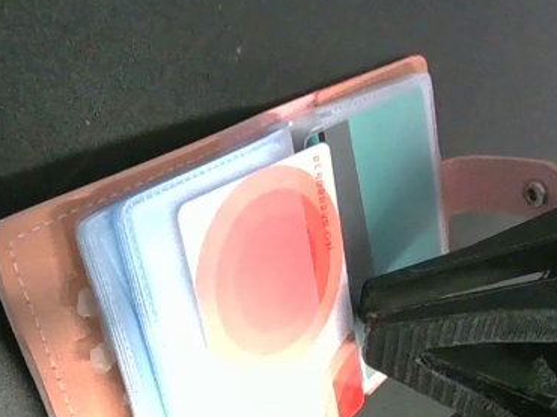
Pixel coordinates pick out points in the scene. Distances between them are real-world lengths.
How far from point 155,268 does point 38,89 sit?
1.65 inches

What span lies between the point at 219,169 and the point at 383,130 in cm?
7.0

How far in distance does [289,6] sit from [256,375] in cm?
9.8

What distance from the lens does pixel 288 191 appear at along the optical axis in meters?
0.150

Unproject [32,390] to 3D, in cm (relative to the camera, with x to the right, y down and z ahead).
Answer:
(-5.1, 3.8, 11.8)

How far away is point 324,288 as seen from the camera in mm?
163

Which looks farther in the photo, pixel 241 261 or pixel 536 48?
pixel 536 48

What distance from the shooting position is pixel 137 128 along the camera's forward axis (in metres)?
0.132

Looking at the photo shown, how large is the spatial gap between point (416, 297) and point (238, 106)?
7.8 cm

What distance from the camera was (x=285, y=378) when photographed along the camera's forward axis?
0.153 m

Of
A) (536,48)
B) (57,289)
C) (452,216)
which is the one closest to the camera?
(57,289)

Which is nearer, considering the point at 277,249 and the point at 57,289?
the point at 57,289

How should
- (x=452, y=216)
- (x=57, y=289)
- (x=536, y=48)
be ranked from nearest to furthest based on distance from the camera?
(x=57, y=289)
(x=452, y=216)
(x=536, y=48)

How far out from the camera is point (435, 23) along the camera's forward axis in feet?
0.716

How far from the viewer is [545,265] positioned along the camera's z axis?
0.176 metres

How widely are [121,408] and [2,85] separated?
7.1cm

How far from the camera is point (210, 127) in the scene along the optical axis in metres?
0.148

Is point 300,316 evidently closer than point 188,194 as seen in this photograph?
No

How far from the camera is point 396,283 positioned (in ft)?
0.588

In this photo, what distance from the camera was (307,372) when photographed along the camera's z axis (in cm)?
16.0

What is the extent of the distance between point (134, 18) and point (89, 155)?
0.032 meters

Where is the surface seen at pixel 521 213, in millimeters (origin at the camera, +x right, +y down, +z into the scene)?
(84, 2, 206)

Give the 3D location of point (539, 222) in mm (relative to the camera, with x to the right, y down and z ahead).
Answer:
(79, 4, 181)
